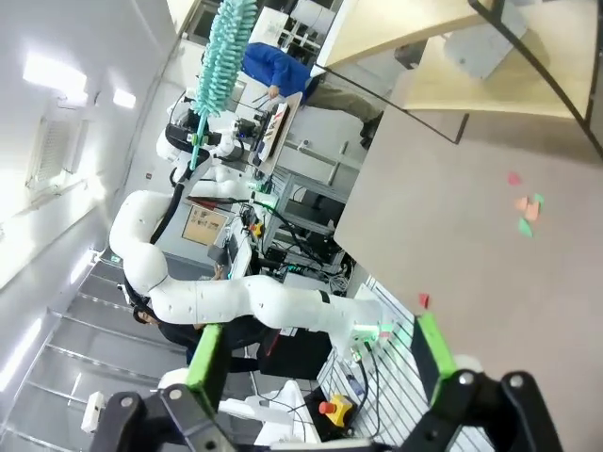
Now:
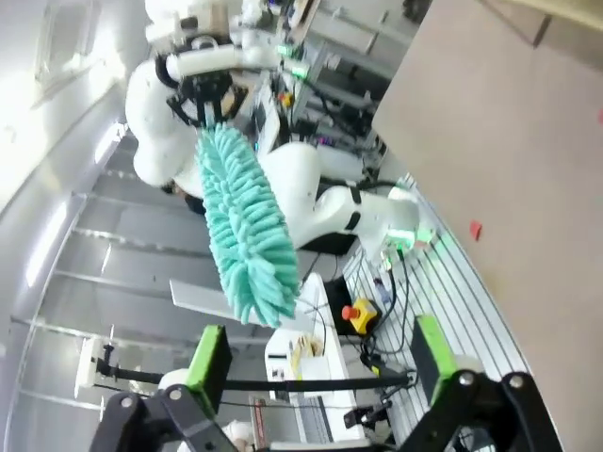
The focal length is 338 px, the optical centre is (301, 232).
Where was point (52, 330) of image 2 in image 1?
[22, 437]
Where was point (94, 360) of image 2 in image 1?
[98, 408]
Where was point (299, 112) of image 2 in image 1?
[269, 242]
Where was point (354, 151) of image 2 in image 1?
[321, 277]
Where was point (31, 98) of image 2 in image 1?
[20, 204]
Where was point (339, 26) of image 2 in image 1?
[304, 160]
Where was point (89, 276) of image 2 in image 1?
[60, 392]
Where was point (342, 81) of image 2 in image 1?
[307, 212]
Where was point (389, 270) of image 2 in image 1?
[359, 362]
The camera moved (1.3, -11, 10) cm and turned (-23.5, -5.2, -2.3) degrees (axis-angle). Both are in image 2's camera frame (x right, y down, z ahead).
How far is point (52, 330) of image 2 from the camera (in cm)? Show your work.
Same point in image 1: (22, 437)
Lens distortion: too large to triangulate
Depth by eye ≈ 217.5 cm
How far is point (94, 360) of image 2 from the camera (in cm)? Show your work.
Same point in image 1: (98, 408)
Lens distortion: too large to triangulate
Depth by eye ≈ 40.0 cm
